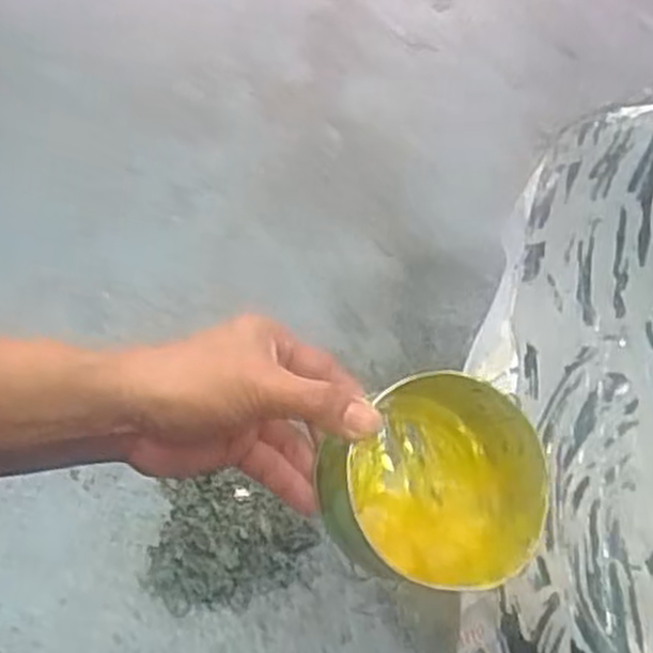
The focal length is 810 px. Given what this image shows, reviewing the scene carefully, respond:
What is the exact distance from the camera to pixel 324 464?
431mm

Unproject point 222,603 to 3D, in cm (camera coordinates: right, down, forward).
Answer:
(-18.2, 47.5, 139.8)

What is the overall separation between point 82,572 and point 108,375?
1.121 m

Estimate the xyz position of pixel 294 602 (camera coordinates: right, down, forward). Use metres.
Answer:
(-0.061, 0.477, 1.427)

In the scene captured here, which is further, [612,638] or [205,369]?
[612,638]

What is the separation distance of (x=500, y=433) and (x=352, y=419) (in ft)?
0.356

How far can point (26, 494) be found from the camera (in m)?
1.420

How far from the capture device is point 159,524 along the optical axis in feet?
4.753

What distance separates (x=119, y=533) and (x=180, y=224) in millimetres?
847

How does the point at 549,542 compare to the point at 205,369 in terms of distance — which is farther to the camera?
the point at 549,542

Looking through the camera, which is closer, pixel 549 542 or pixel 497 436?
pixel 497 436

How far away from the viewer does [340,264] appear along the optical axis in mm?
1976

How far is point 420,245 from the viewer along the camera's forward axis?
1.991 meters

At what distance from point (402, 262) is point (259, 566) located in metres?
0.849

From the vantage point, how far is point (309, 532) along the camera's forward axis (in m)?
1.491

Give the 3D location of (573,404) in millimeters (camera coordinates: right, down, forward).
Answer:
(174, 55, 615)

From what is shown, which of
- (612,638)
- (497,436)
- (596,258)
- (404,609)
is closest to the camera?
(497,436)

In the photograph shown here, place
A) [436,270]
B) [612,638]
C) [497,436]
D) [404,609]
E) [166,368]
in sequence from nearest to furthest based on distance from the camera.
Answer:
[166,368] < [497,436] < [612,638] < [404,609] < [436,270]

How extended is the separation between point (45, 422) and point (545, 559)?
1.094 ft

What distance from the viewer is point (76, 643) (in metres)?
1.312

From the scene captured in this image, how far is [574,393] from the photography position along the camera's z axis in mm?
622

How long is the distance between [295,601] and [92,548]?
1.205 feet

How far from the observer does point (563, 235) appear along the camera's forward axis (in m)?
0.757
